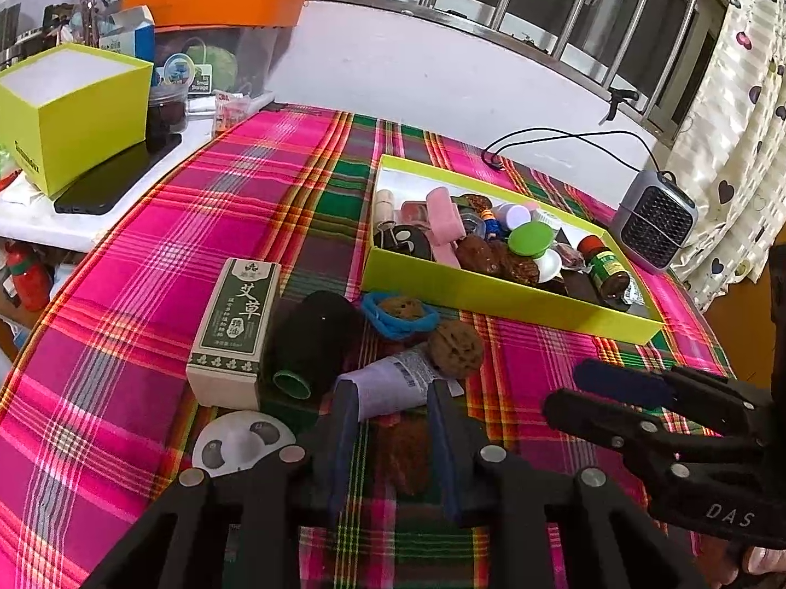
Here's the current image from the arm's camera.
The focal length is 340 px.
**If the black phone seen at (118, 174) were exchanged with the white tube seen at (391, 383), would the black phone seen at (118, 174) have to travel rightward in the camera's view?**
yes

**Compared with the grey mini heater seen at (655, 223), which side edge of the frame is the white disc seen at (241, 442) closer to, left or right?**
left

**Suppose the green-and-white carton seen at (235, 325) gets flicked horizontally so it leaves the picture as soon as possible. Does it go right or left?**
left

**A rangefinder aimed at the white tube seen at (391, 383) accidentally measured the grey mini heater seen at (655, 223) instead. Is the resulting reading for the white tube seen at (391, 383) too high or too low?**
too high

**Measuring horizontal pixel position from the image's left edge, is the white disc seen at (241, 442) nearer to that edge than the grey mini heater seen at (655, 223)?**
yes

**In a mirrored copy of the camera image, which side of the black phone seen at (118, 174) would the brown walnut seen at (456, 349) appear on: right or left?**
left

